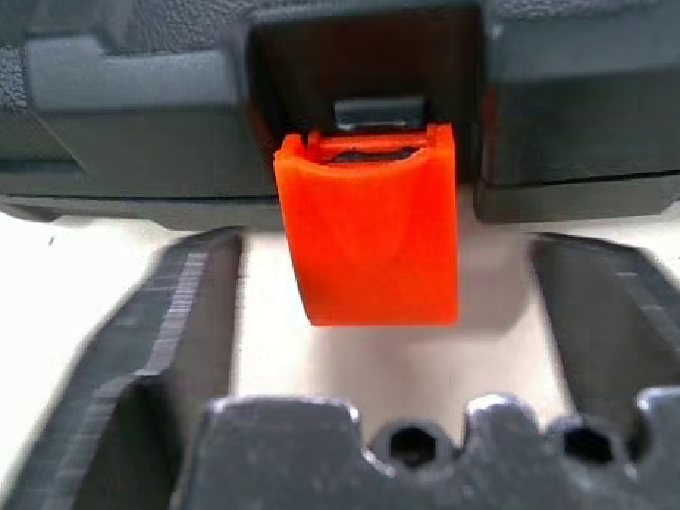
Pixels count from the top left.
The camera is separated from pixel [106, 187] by 4.7 in.
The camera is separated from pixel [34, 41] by 3.4 in.
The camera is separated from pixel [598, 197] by 4.2 in.
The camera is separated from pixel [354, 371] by 4.9 in.
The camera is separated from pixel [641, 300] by 2.8 in.
